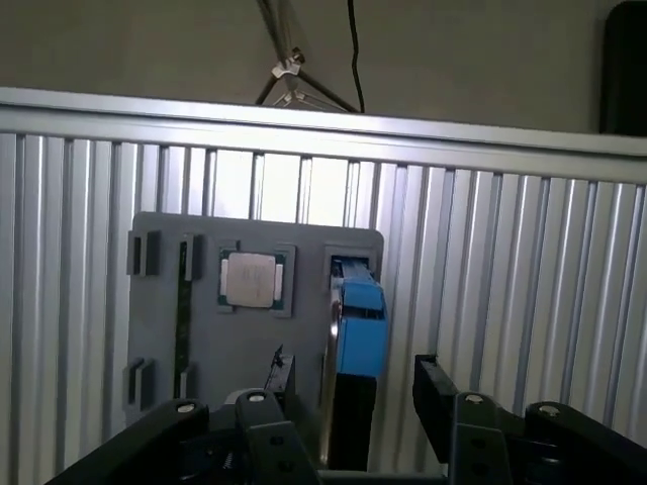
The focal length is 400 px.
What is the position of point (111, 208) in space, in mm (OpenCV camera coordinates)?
(-176, -33, 332)

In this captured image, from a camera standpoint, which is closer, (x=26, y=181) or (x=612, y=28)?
(x=26, y=181)

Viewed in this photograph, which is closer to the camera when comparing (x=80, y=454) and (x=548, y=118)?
(x=80, y=454)

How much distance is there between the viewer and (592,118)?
1114 millimetres

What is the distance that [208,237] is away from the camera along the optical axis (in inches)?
12.71

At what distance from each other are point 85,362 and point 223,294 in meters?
0.14

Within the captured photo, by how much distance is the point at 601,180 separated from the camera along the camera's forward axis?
13.04 inches

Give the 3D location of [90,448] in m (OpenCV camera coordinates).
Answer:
(-0.202, 0.174, 0.344)

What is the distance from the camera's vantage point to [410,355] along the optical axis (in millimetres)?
337

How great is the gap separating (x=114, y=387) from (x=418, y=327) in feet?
0.87

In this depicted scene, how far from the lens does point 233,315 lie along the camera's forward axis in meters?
0.33

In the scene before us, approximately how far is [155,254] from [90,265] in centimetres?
6.7

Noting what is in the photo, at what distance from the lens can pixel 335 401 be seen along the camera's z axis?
0.608 feet

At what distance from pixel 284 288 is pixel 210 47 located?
3.410 feet

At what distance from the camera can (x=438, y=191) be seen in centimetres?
33.1

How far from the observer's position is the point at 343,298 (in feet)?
0.61

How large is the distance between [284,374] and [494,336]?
25.6 cm

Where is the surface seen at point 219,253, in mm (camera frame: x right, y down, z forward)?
(-81, 4, 317)

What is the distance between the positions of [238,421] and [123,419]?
11.66 inches

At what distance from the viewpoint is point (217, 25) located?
43.99 inches

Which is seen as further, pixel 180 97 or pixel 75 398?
pixel 180 97
